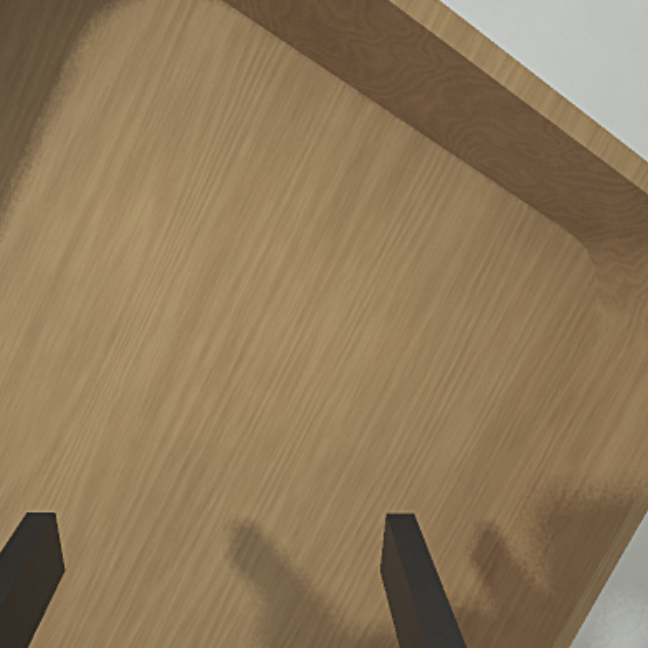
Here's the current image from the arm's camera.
Depth reading at the bin located at (219, 306)? (Unit: inches)
=> 6.8 in
What's the z-distance of the spot at pixel (52, 258) from the camera? (Unit: inches)
=> 6.0 in
Work out how far the spot at pixel (470, 128) is from the camera's viewpoint. (Unit: inches)
=> 6.6 in
